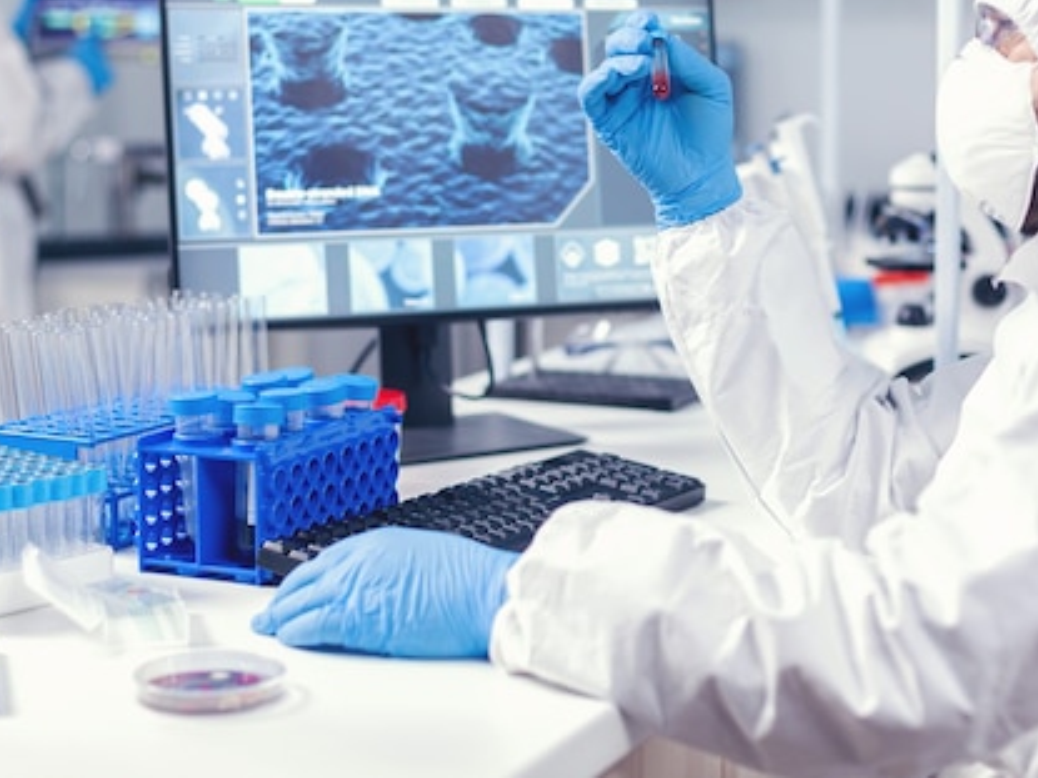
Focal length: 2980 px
In this image, which is closer: the blue latex glove located at (393,596) or the computer monitor located at (406,158)? -> the blue latex glove
Looking at the picture, what's the actual width of the blue latex glove located at (393,596) in cm? Roughly is fine. -> 9 cm
Distance from the blue latex glove located at (393,596) to the computer monitor located at (406,158) in cm? Roughly is fine. -> 74 cm
Camera distance of the black keyboard located at (503,504) in cm? Roughly is fine. -> 232 cm
